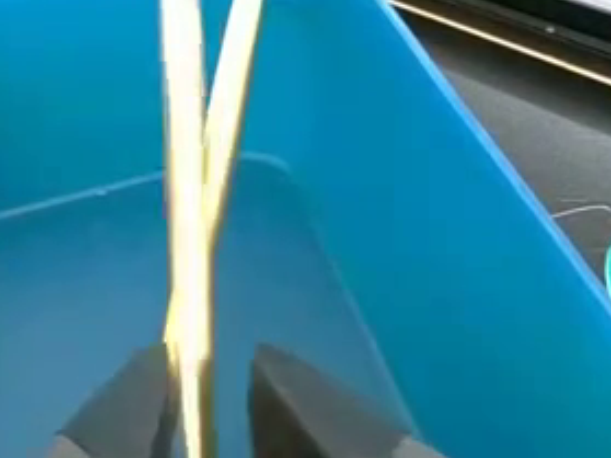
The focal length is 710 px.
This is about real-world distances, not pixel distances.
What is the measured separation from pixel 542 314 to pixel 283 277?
0.268ft

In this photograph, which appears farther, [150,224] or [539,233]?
[150,224]

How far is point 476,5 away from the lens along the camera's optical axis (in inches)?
9.80

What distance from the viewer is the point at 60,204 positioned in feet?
0.635

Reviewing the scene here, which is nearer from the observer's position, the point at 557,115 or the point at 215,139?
the point at 215,139

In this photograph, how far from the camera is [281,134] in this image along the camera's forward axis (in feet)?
0.647

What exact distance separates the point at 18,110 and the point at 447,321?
0.114m

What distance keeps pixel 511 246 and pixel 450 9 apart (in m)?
0.159

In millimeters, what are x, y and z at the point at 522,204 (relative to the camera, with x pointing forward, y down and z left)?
(110, -3, -30)

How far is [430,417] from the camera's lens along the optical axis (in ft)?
0.498

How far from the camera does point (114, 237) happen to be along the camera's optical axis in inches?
7.38

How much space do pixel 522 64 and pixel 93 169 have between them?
135mm

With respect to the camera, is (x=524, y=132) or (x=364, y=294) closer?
(x=364, y=294)

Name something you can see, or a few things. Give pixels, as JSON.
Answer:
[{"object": "slim gold fork", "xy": [185, 198]}]

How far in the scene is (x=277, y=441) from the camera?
93mm

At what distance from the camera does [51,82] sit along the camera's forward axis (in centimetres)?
17.0

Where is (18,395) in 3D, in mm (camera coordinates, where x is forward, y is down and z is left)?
(156, 39, 67)

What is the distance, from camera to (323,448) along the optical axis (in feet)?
0.250
